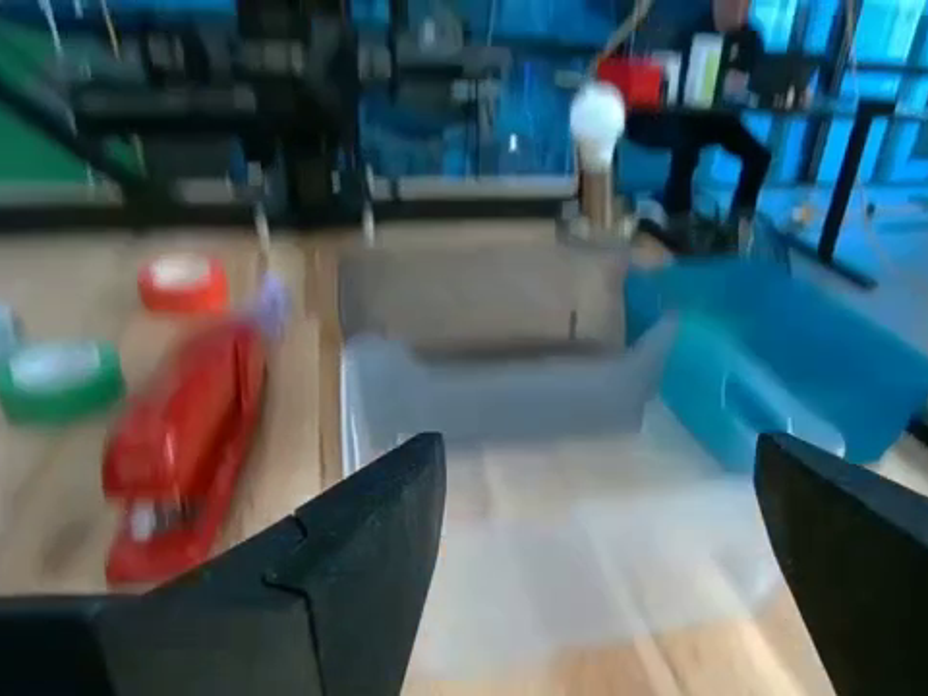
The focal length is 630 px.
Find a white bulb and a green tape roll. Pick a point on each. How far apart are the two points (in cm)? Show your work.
White bulb: at (598, 109), depth ≈ 65.1 cm
Green tape roll: at (60, 377), depth ≈ 36.4 cm
Offset in the image plane ≈ 43.1 cm
Depth offset = 65.1 - 36.4 = 28.7 cm
Total distance = √(offset in the image plane² + depth offset²) = √(43.1² + 28.7²) = 51.8 cm
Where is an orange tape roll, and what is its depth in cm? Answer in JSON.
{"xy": [180, 279], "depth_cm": 49.2}
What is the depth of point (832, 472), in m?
0.086
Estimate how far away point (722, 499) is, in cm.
34.5
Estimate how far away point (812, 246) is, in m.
3.474
